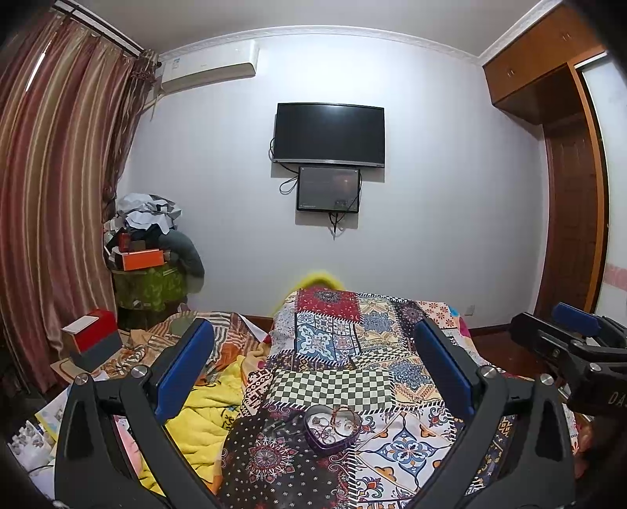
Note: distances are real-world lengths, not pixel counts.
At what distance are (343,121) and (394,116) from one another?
0.395m

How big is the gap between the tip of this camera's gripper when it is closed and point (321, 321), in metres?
0.697

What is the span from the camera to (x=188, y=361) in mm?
88

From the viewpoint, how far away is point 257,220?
5.302ft

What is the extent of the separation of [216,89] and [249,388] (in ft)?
6.495

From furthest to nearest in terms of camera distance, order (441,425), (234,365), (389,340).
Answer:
1. (389,340)
2. (234,365)
3. (441,425)

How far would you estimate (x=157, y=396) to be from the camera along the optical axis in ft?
0.201

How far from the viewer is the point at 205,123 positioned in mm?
1511

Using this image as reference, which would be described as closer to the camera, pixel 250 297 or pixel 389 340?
pixel 389 340

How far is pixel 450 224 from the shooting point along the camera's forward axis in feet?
5.161

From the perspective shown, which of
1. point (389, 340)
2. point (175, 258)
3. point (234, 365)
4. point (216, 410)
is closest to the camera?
point (216, 410)

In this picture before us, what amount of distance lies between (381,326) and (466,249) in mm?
1237

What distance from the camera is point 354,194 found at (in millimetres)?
1492

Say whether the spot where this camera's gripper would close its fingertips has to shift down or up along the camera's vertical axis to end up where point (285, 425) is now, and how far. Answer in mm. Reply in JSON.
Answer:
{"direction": "down", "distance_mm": 275}

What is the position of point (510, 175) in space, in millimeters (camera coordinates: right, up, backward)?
(1675, 653, -1475)

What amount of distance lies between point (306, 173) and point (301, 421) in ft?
4.546

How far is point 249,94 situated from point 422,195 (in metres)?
1.468

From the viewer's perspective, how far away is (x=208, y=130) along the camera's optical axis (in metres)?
1.520

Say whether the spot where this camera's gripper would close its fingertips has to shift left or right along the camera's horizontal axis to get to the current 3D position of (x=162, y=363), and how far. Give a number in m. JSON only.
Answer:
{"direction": "left", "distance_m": 0.062}

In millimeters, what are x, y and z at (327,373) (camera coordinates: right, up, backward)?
(28, -273, -492)

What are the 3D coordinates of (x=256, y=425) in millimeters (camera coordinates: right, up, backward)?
(-106, -318, -349)

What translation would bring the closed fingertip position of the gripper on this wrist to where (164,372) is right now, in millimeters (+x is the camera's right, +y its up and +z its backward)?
(-58, -12, 59)

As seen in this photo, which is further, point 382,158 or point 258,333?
point 382,158

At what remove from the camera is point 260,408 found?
0.395m

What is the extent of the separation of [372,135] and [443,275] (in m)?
1.144

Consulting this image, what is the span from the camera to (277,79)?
4.738ft

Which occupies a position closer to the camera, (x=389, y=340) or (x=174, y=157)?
(x=389, y=340)
